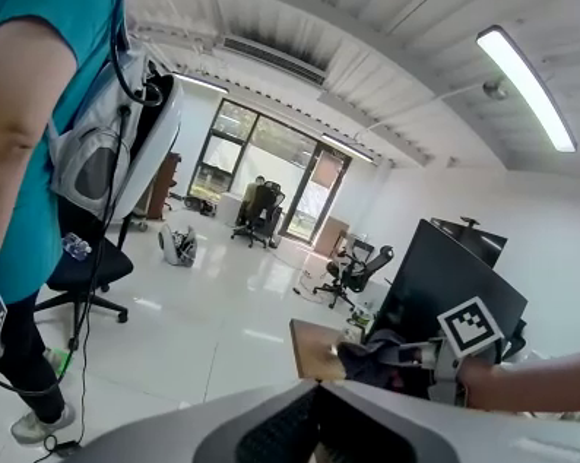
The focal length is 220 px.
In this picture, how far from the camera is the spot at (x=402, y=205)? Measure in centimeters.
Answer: Somewhere near 399.2cm.
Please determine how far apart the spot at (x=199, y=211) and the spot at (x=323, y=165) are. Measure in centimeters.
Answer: About 303.3cm.
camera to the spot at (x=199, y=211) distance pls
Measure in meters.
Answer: It's about 4.616m away.
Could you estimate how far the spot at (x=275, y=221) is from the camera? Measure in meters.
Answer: 4.261m from the camera.
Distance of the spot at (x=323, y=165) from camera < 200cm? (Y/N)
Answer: N
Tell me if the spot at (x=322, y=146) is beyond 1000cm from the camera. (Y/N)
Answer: N
